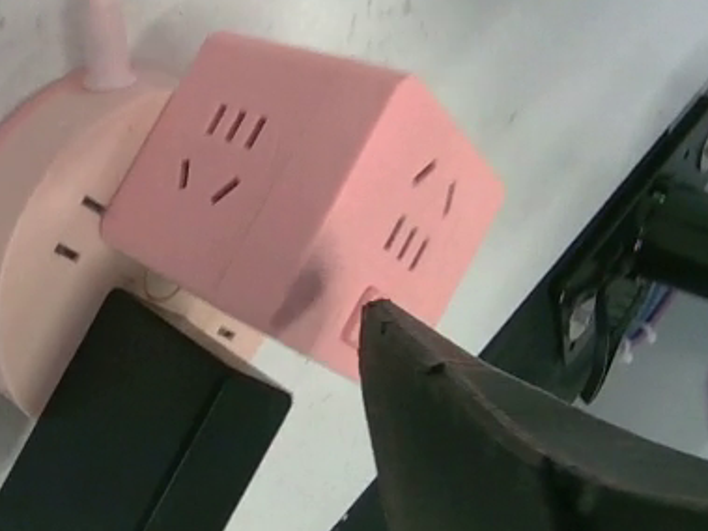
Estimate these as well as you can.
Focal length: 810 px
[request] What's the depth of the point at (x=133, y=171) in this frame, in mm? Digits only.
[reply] 184
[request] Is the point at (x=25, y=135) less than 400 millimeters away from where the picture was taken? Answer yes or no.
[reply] yes
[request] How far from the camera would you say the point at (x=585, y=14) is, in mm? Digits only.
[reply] 404
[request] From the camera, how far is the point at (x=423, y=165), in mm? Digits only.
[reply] 174
